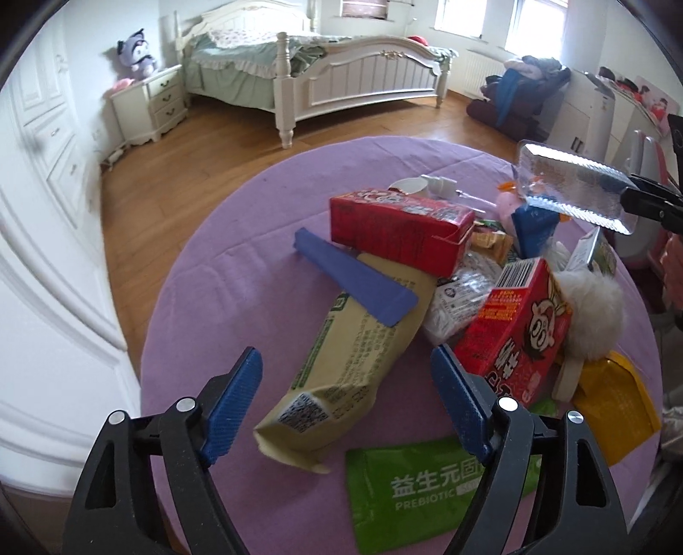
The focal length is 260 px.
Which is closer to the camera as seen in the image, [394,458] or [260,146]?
[394,458]

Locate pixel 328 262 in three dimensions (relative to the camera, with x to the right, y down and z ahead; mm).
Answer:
(-10, -15, 173)

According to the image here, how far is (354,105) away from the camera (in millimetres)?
1507

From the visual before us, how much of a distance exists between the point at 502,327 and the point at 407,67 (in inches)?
89.60

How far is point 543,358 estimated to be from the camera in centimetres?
12.4

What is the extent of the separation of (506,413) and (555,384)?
142 mm

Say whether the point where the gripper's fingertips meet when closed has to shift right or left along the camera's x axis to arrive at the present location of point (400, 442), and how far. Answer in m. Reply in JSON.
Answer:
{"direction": "right", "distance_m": 0.033}

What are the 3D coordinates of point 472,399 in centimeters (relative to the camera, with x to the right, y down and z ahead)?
(4.2, 3.7, 7.3)

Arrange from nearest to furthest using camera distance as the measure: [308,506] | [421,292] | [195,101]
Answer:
[308,506]
[421,292]
[195,101]

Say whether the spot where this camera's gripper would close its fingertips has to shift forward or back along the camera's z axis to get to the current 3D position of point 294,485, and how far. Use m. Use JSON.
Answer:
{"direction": "back", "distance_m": 0.020}

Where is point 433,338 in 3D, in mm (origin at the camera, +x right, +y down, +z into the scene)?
(55, 33, 154)

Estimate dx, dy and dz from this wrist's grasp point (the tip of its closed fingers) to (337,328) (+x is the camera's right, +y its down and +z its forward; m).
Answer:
(-0.003, -0.011, 0.015)

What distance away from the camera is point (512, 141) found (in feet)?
6.358

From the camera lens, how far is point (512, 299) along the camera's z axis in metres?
0.127

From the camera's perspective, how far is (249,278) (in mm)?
177

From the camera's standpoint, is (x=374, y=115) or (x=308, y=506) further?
(x=374, y=115)

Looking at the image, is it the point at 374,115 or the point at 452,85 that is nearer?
the point at 374,115

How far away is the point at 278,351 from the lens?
0.152m

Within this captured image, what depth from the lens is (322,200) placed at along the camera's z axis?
0.757 ft

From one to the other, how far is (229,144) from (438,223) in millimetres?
1742

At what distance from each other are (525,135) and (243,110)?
8.850ft

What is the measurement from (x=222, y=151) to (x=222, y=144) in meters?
0.125

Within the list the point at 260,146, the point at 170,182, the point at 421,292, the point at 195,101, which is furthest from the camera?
the point at 195,101

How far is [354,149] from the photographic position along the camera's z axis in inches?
11.45

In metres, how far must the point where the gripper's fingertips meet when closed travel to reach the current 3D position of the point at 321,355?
0.013

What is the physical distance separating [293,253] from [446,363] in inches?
5.41

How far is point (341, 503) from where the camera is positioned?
4.19 inches
